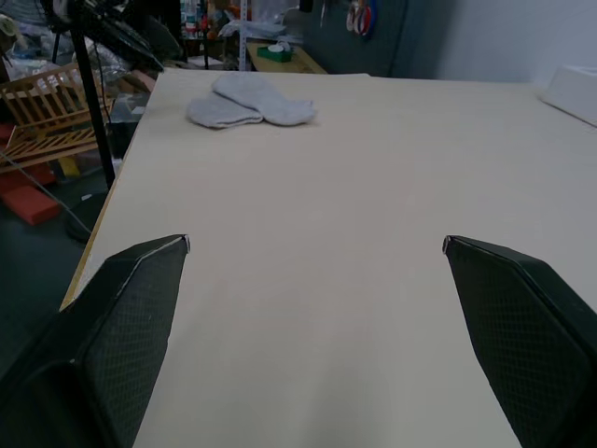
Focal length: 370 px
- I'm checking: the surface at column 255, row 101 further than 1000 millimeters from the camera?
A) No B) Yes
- A
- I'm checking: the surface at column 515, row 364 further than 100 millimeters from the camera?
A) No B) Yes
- A
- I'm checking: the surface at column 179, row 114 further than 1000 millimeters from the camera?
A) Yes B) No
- B
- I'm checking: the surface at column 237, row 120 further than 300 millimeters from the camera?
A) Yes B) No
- A
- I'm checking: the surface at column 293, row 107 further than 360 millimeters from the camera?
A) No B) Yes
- B
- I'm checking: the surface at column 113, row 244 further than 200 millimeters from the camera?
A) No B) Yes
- B
